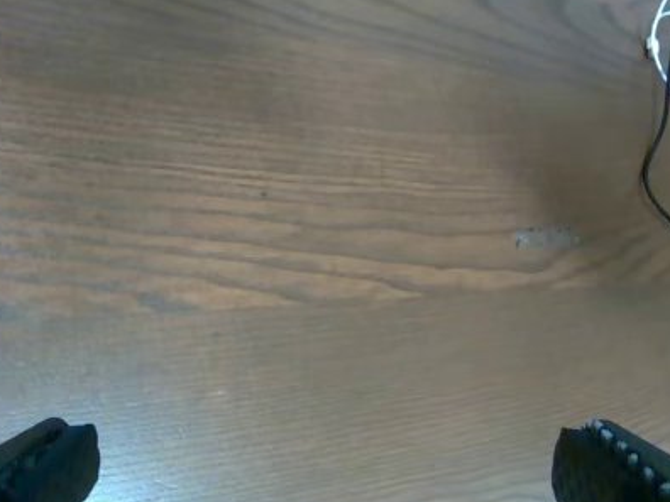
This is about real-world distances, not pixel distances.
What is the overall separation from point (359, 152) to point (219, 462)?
9.21 inches

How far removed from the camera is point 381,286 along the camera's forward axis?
406mm

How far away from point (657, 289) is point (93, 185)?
52.8 centimetres

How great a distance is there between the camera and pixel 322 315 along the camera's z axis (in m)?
0.382

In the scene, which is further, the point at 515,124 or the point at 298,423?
the point at 515,124

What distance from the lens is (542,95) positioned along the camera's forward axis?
505mm

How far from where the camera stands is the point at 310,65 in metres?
0.397

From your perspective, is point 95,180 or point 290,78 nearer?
point 95,180

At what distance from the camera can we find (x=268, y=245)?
0.369m

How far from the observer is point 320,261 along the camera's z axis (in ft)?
1.263

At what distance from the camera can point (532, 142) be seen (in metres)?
0.492

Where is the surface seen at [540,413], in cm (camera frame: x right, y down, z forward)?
(17.5, 13.8, 46.6)

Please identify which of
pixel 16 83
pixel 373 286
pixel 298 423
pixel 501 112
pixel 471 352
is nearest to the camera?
pixel 16 83

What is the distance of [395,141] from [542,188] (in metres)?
0.157

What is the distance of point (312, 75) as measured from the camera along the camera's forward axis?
0.397 m

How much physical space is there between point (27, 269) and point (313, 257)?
176 millimetres

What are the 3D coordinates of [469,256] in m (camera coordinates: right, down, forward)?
(0.109, 0.004, 0.447)

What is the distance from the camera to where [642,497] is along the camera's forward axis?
0.248 ft

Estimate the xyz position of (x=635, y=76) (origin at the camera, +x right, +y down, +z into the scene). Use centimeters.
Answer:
(31.3, -18.1, 57.2)

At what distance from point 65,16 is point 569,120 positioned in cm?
42.8

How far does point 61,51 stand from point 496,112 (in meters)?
0.338

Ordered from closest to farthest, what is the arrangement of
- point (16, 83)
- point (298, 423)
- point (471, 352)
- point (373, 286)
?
1. point (16, 83)
2. point (298, 423)
3. point (373, 286)
4. point (471, 352)
